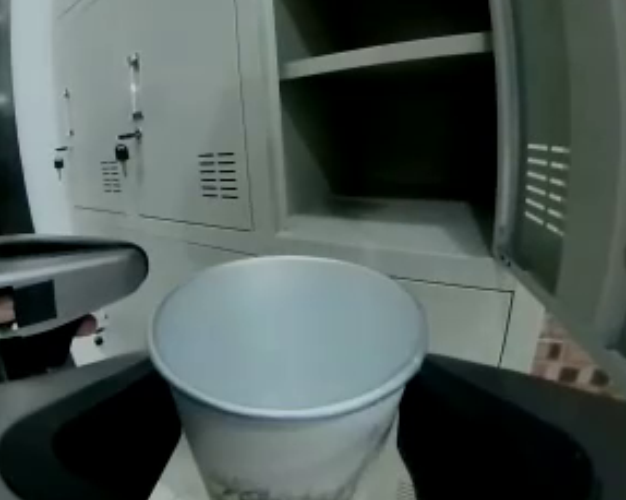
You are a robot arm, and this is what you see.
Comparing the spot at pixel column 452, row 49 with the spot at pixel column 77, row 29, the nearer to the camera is the spot at pixel column 452, row 49.
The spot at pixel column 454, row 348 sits 32.4 cm from the camera.
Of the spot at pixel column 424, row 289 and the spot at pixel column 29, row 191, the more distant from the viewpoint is the spot at pixel column 29, row 191.
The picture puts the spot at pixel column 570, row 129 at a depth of 15.2 cm.
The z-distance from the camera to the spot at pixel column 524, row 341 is 28.8 cm.
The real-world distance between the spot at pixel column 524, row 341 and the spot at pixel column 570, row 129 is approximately 21.2 cm.
